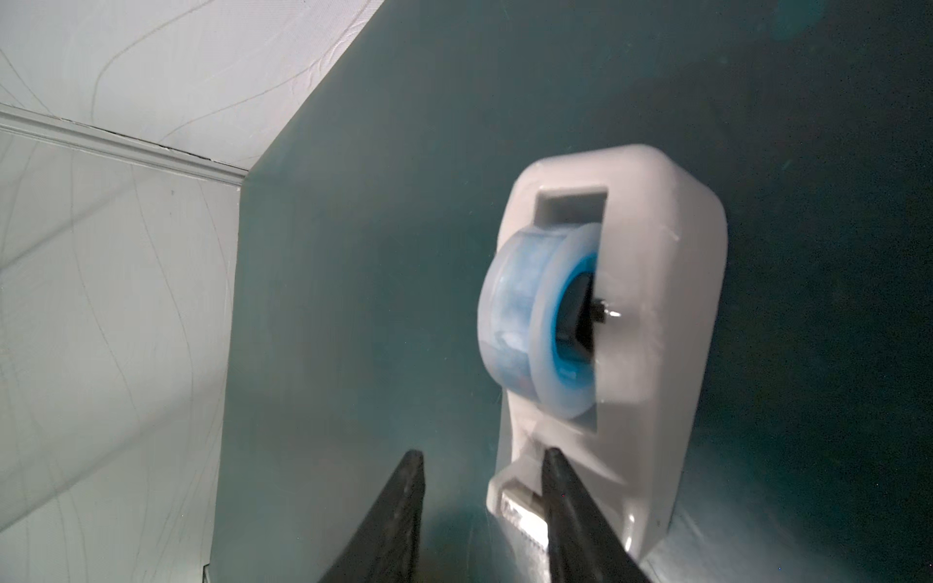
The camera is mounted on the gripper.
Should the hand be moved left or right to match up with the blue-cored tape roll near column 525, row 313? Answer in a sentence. To line up with the blue-cored tape roll near column 525, row 313, the gripper must shift right.
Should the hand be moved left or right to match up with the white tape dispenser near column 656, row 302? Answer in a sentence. To line up with the white tape dispenser near column 656, row 302, the gripper must shift right.
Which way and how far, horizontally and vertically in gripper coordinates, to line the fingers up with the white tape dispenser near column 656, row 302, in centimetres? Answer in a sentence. It's 4.4 centimetres to the right and 4.9 centimetres up in the gripper's frame.
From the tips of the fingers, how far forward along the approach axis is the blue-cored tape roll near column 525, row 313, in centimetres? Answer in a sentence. The remaining forward travel before the fingers are even with the blue-cored tape roll near column 525, row 313 is 1.0 centimetres.
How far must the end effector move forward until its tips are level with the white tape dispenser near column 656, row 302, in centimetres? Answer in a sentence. The along-axis distance from the fingertips to the white tape dispenser near column 656, row 302 works out to 0.7 centimetres.
